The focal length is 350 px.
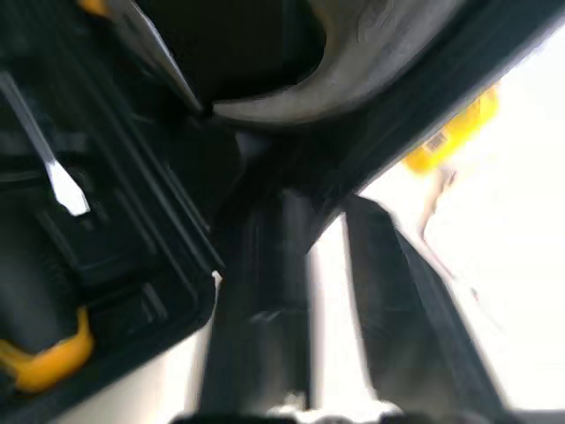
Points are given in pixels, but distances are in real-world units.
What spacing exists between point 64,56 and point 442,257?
0.314 meters

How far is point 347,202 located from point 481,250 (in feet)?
0.886

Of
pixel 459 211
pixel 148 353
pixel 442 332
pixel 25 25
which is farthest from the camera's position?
pixel 459 211

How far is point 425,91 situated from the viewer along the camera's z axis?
72mm

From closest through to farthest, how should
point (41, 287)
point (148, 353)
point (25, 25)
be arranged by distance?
1. point (41, 287)
2. point (148, 353)
3. point (25, 25)

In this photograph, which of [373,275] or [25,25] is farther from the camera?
[25,25]

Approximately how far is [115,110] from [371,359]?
0.418ft

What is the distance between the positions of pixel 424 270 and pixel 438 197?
1.092ft

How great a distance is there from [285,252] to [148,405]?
0.096 metres

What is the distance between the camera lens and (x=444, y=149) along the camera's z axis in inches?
13.97

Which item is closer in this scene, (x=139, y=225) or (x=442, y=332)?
(x=442, y=332)

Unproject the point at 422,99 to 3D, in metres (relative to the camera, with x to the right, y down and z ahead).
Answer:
(0.030, -0.024, 0.073)

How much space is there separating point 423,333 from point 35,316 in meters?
0.084

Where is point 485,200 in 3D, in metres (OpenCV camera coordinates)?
(0.182, -0.012, 0.306)

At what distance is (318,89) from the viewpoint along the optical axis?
0.273 ft

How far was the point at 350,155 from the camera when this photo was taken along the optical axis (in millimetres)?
84

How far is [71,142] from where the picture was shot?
133 mm

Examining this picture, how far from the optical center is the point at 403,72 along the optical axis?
0.239 feet

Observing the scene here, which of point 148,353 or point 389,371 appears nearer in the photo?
point 389,371

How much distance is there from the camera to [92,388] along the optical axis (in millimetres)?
84

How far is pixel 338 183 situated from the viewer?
3.47 inches

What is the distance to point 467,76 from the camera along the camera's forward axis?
66mm

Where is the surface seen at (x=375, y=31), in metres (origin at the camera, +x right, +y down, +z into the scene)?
(0.020, -0.038, 0.072)
